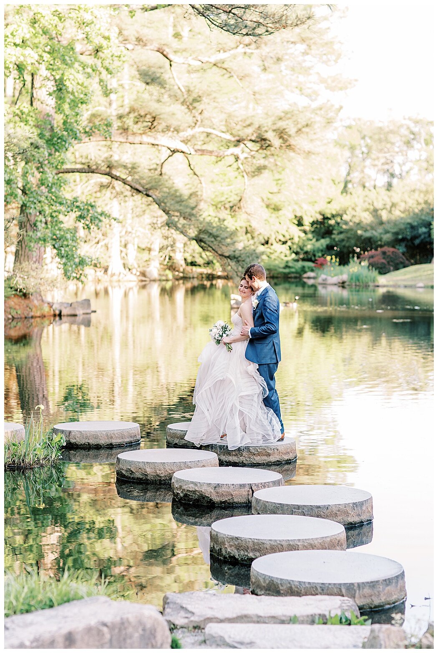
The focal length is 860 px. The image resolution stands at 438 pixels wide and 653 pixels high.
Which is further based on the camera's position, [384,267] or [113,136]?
[384,267]

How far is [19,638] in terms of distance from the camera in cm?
343

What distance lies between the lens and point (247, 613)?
3988mm

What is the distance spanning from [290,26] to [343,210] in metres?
43.7

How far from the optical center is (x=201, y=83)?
91.5ft

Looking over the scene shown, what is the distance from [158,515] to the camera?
657cm

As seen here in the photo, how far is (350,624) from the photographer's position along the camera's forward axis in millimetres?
4055

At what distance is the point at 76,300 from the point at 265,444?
23521mm

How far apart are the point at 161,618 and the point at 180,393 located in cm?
896

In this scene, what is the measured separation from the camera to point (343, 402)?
12031mm

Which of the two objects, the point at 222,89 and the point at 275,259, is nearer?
the point at 222,89

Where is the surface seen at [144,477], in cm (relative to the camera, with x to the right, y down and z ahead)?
(-66, 133, 754)

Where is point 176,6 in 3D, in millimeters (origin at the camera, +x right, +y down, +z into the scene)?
(-1154, -8703, 23328)

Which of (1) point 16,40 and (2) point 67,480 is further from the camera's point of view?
(1) point 16,40

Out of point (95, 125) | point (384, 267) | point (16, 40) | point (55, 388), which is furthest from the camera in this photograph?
point (384, 267)

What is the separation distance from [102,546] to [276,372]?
985cm

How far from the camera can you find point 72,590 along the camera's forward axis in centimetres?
400

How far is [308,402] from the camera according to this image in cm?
1197

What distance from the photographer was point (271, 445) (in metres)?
8.12

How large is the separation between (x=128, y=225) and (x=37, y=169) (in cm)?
3234

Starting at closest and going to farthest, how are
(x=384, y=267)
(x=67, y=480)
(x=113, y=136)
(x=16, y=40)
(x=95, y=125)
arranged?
(x=67, y=480), (x=16, y=40), (x=95, y=125), (x=113, y=136), (x=384, y=267)

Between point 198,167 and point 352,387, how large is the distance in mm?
32836

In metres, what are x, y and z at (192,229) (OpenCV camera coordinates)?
(-0.76, -2.79, 24.48)
